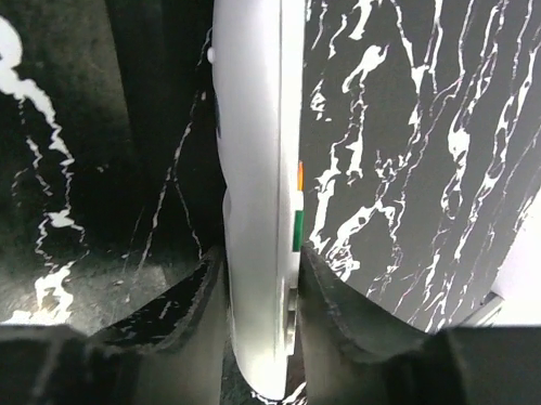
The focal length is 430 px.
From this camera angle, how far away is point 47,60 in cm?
8.9

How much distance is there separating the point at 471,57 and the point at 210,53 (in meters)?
0.144

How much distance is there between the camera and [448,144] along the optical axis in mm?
223

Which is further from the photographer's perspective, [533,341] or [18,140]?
[18,140]

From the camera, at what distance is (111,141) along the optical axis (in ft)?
0.350

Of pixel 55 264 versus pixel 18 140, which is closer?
pixel 18 140

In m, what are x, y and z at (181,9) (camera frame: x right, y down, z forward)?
(-0.021, -0.046, 0.101)

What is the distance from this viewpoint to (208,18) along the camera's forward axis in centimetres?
10.7

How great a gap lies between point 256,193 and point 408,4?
9.6 centimetres

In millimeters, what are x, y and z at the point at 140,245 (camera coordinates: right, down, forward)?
(-39, 13, 128)

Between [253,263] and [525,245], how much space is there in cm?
44.9

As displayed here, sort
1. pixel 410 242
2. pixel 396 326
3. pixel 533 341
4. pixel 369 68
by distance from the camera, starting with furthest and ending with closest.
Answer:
pixel 410 242
pixel 369 68
pixel 396 326
pixel 533 341

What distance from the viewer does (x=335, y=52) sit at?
0.460ft

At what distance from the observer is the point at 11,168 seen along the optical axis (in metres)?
0.095

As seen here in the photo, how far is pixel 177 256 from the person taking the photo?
14.0cm

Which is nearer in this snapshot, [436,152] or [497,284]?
[436,152]

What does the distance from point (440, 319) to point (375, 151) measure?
0.260 m

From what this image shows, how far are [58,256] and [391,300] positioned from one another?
0.735 feet

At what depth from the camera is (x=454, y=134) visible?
22.3cm

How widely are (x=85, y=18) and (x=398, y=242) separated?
0.655ft

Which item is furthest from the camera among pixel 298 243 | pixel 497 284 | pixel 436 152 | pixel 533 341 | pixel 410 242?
pixel 497 284

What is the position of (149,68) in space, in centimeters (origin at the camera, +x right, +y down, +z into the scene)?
(-3.0, -3.3, 10.4)

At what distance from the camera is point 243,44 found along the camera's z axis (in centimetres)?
9.3
